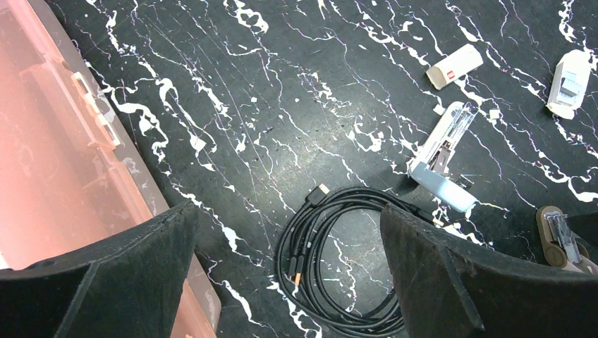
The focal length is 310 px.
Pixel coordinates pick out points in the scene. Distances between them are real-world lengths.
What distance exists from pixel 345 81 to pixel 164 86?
0.208 m

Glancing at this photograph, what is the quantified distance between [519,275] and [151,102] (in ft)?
1.186

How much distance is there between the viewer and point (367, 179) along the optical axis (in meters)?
0.343

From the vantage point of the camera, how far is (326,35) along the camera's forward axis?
36.0 centimetres

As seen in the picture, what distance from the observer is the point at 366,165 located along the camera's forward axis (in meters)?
0.345

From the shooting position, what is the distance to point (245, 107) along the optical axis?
34.6cm

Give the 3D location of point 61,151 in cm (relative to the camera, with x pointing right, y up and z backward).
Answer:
(-16.4, 1.5, -21.3)

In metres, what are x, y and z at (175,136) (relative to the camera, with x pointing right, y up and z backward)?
(-0.131, 0.040, -0.339)

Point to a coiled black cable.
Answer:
[290,246]

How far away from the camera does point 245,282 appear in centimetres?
32.5

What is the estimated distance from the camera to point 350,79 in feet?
1.166

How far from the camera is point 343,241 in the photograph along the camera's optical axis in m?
0.335

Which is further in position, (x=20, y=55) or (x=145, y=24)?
(x=145, y=24)

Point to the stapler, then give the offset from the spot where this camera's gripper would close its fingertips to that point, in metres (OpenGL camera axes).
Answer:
(443,158), offset (0.155, 0.031, -0.160)

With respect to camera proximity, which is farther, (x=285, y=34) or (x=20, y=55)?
(x=285, y=34)

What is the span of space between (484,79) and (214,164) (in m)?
0.335

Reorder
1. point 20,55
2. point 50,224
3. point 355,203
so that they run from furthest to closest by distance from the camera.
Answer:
point 355,203
point 20,55
point 50,224

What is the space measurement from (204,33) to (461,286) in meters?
0.366

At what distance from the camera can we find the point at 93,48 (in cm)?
34.6
